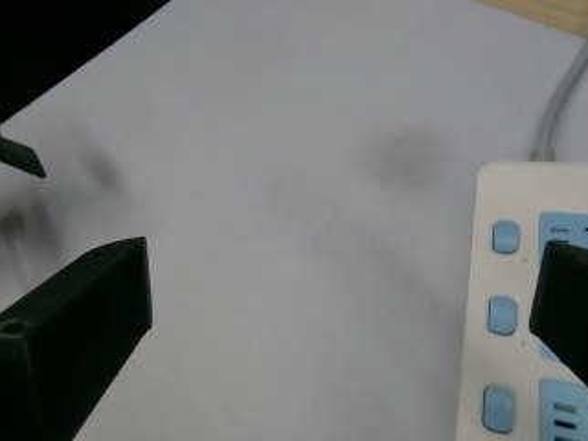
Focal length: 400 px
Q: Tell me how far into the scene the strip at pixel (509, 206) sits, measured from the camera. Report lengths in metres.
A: 0.213 metres.
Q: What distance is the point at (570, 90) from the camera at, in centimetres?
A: 26.6 centimetres.
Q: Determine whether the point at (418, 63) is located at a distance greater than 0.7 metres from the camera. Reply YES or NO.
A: NO.
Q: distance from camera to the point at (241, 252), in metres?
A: 0.289 metres.
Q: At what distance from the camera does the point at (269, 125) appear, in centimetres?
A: 34.3 centimetres.
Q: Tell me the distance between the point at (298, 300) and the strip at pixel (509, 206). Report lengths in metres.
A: 0.135 metres.
